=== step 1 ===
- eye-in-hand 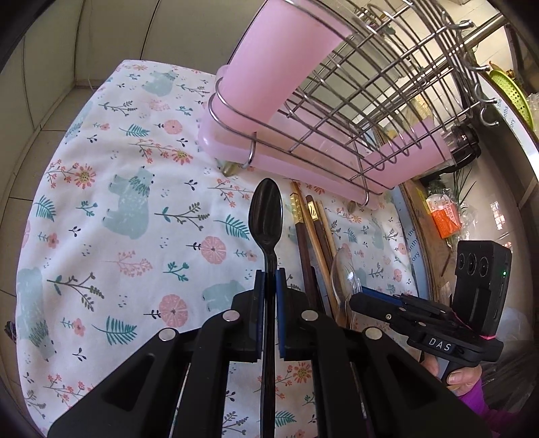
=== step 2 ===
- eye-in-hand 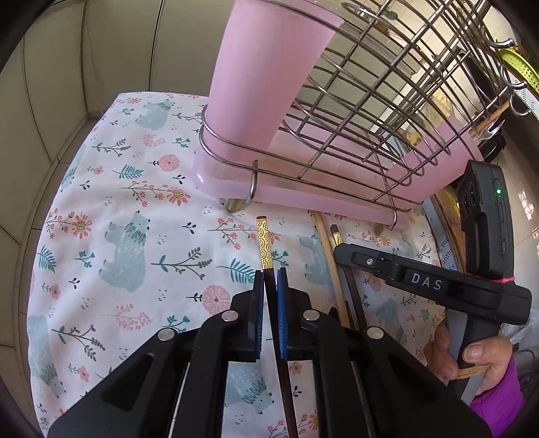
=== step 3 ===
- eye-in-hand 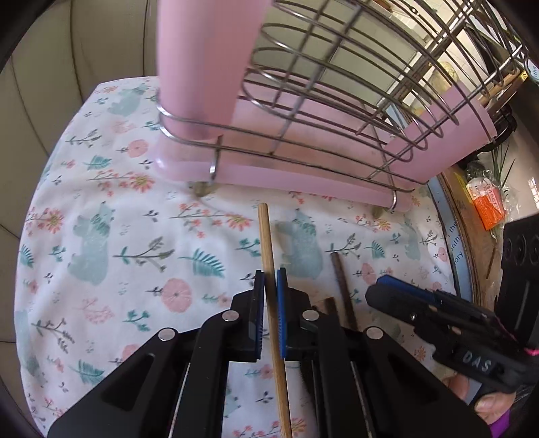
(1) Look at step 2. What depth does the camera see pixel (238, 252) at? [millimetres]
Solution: 159
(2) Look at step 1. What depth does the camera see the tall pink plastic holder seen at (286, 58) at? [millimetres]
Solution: 104
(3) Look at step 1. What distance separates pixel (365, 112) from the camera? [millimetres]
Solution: 979
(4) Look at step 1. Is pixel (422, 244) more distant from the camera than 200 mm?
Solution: yep
